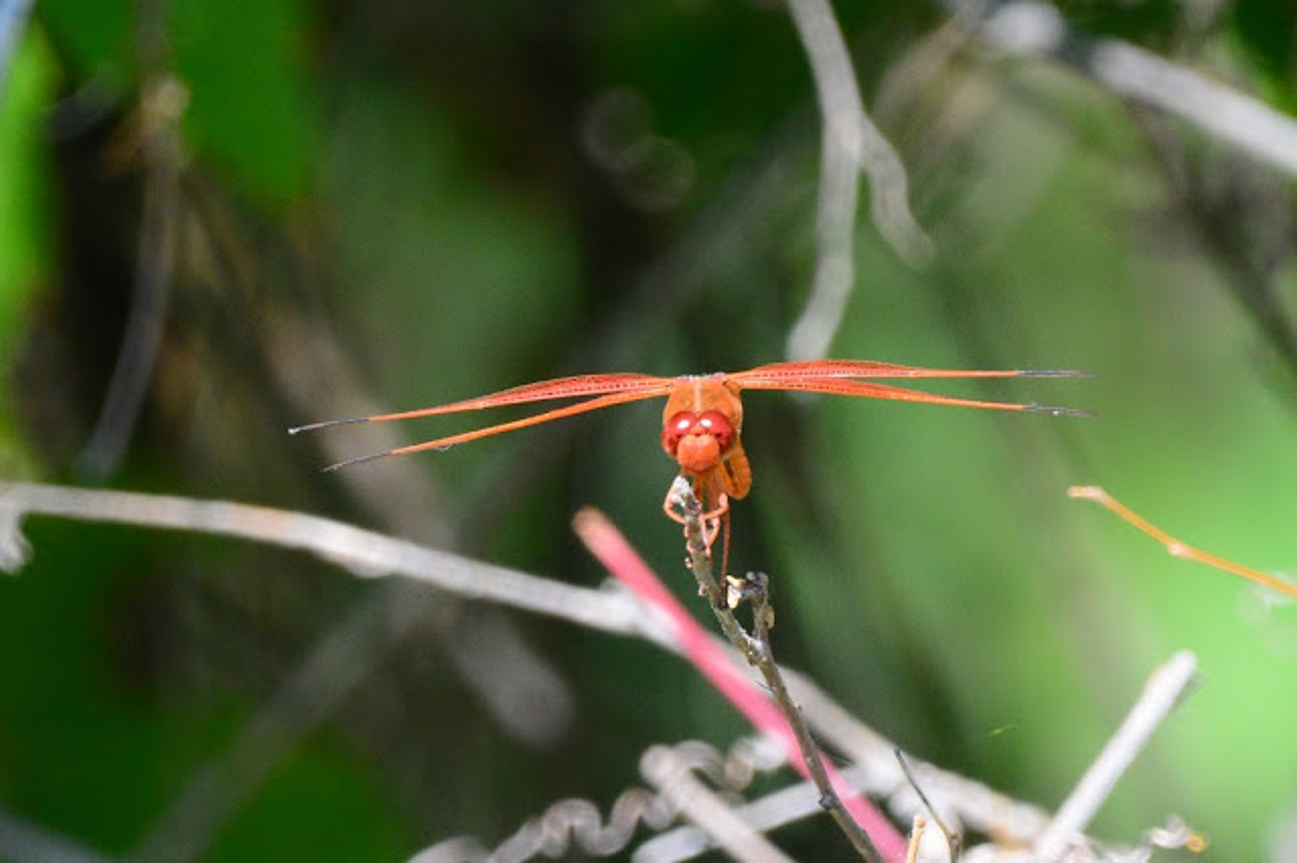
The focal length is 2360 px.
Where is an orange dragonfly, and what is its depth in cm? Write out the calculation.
Location: (696, 416)
Opposite edges: (294, 428), (1079, 373)
Size in the image = sqrt((1079 - 294)^2 + (428 - 373)^2) = 787 px
Actual size ≈ 8.3 cm
Distance from the camera = focal length * actual size / size in the image = 2360 * 8.3 / 787 = 24.9 cm
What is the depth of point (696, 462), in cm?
24.6
